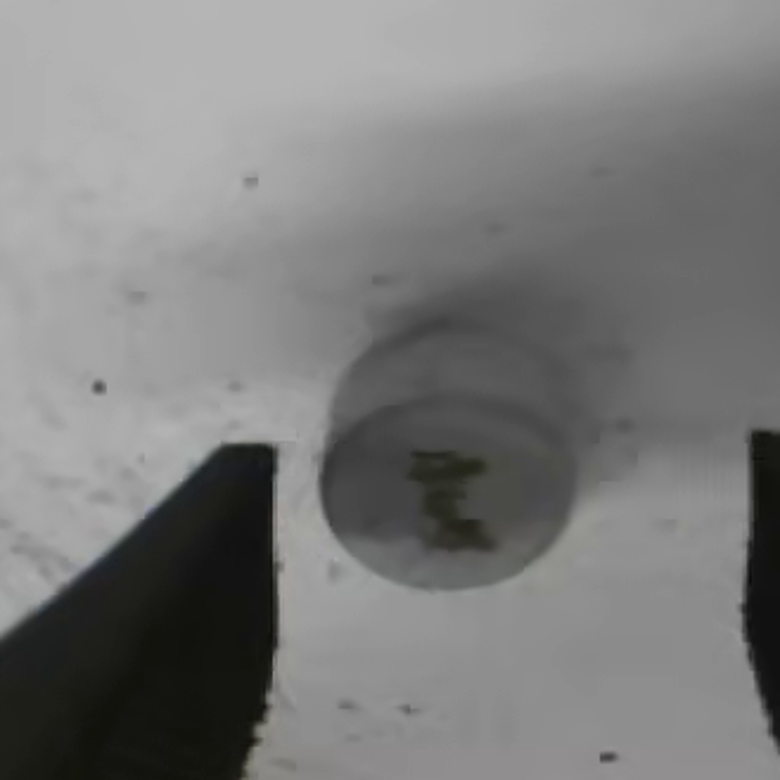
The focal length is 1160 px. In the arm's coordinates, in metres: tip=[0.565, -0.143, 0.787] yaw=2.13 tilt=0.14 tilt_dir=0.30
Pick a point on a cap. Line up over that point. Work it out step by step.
Cap: pixel (449, 482)
Where the gripper would land: (519, 498)
Offset right in the picture ≈ -0.007 m
Offset up in the picture ≈ 0.002 m
Picture right, in the arm's axes = (cos(yaw), sin(yaw)) = (cos(2.13), sin(2.13)) = (-0.531, 0.848)
Picture up, in the arm's axes = (-sin(yaw), cos(yaw)) = (-0.848, -0.531)
Move = offset right · picture right + offset up · picture up = -0.007 · (-0.531, 0.848) + 0.002 · (-0.848, -0.531) = (0.002, -0.007) m
New position = tip + move = (0.565, -0.143) + (0.002, -0.007) = (0.567, -0.150) m
Distance to move = √(0.002² + (-0.007)²) = 0.007 m
Lined up already (within 0.02 m)? 0.007 < 0.02, so yes
